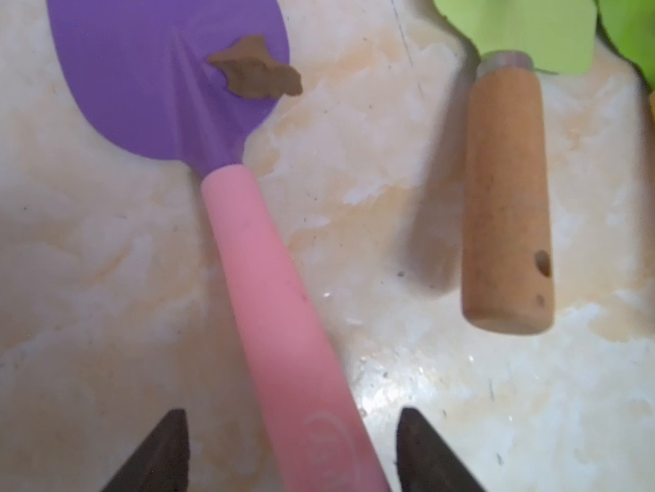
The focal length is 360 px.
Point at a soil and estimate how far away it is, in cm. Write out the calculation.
Pixel: (253, 73)
Endpoints: (236, 42), (276, 99)
Size in pixels = sqrt((276 - 236)**2 + (99 - 42)**2) = 70 px
Actual size ~ 2.2 cm
Depth = focal length * actual size / size in pixels = 360 * 2.2 / 70 = 11.3 cm
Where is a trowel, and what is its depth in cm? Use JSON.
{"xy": [233, 197], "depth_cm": 10.7}
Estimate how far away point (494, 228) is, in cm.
10.4
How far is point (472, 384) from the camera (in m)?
0.127
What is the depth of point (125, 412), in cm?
11.1
